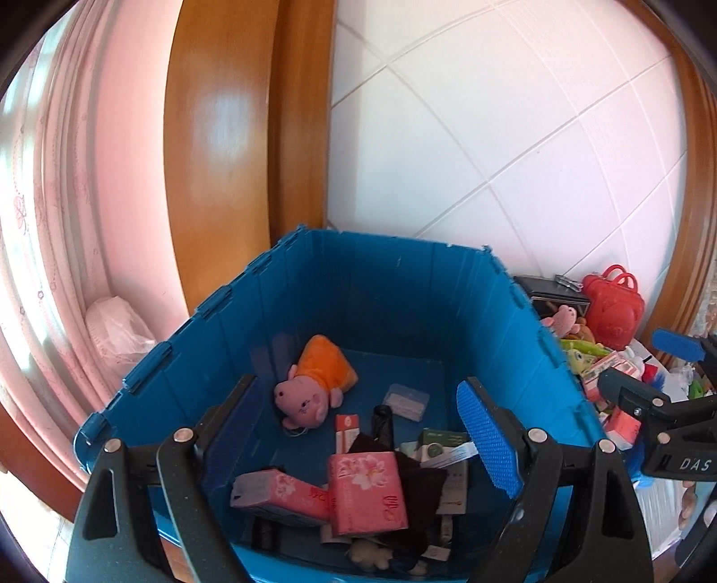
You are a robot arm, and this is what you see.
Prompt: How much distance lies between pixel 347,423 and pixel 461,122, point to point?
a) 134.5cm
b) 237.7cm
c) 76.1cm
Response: c)

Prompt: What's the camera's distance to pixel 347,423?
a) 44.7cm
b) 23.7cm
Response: a)

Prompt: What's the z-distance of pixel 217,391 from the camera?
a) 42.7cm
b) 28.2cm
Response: b)

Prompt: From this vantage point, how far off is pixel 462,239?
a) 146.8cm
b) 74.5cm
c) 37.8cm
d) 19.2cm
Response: b)

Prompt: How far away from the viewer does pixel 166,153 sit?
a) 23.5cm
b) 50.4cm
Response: b)

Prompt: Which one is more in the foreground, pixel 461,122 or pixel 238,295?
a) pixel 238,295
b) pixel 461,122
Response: a)

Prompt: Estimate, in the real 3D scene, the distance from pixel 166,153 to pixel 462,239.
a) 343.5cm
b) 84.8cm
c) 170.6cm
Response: b)

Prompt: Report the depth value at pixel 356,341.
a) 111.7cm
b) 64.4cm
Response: b)

